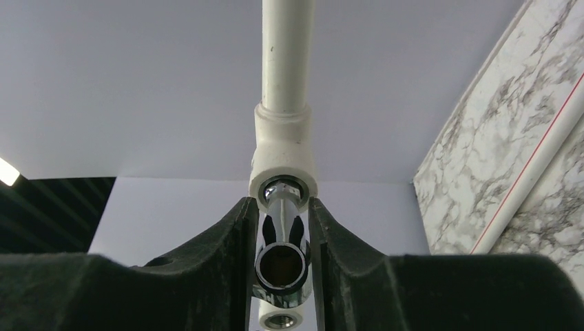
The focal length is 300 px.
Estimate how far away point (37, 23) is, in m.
0.509
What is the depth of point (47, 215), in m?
2.200
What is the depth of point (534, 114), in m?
0.456
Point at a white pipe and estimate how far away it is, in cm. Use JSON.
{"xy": [286, 14], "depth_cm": 13.3}
